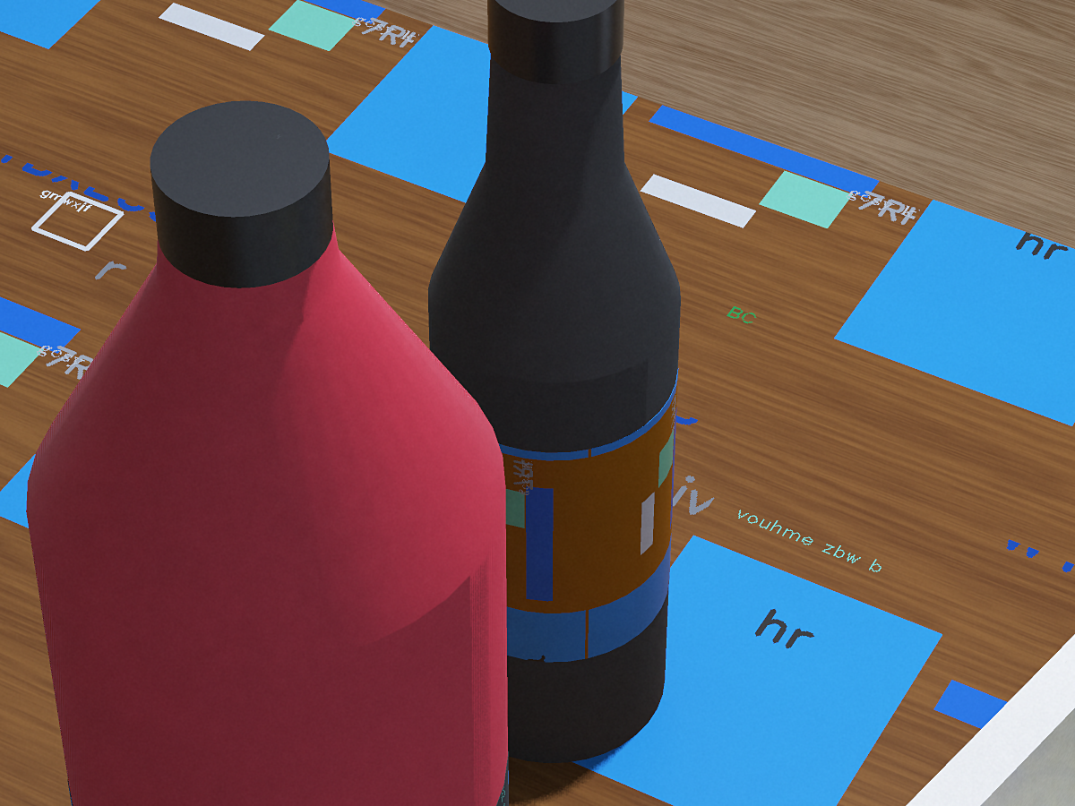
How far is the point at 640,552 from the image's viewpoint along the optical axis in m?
0.819

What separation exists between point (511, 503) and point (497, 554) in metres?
0.188

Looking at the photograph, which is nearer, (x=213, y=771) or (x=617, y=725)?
(x=213, y=771)

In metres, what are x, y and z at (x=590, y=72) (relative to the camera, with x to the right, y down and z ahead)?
(0.012, -0.072, 0.724)

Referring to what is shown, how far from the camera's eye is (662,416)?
0.795m

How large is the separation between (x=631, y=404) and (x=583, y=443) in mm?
15

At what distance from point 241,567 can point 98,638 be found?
34 mm

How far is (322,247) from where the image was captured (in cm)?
56.2

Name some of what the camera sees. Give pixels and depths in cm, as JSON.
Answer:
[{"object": "bottle", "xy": [569, 377], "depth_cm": 76.5}]

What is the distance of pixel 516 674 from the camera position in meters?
0.840

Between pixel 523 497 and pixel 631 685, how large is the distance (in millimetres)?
82

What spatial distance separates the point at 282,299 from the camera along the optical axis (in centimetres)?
56.0

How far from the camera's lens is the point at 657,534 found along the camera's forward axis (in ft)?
2.701

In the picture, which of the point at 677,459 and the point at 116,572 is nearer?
the point at 116,572

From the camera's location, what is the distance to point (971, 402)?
95.8cm

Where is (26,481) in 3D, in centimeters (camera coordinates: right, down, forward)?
(-14.4, 2.2, 93.5)

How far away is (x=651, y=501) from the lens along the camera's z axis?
0.811m

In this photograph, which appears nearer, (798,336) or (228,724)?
(228,724)
